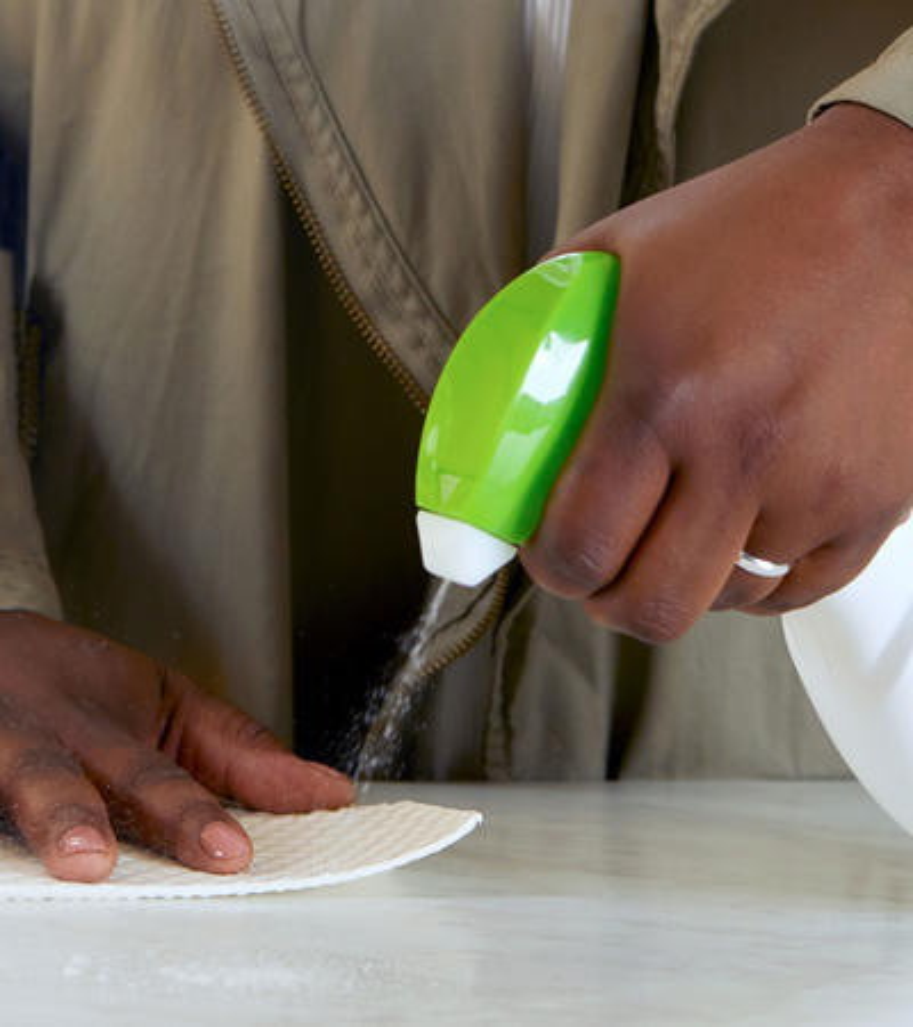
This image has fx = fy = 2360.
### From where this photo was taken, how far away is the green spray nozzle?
Around 566 mm.

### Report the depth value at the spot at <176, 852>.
Around 660 mm.

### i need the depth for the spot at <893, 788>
Around 674 mm.

